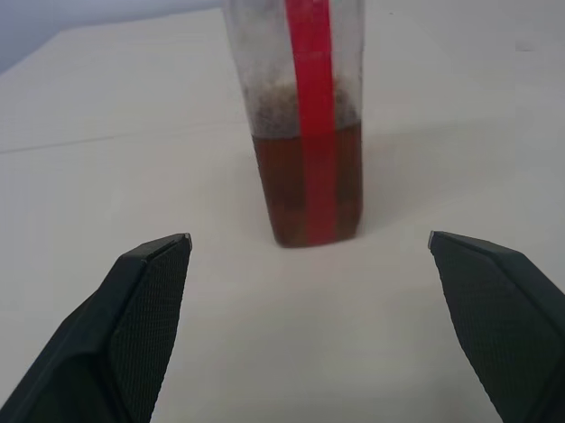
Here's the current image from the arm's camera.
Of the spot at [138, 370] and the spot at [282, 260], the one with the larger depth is the spot at [282, 260].
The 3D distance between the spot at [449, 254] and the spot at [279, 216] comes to 0.081 m.
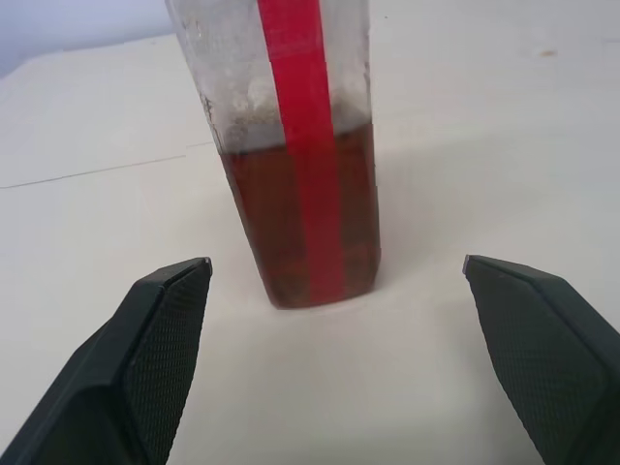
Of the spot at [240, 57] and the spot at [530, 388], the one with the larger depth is the spot at [240, 57].
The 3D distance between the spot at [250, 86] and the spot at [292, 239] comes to 0.047 m.
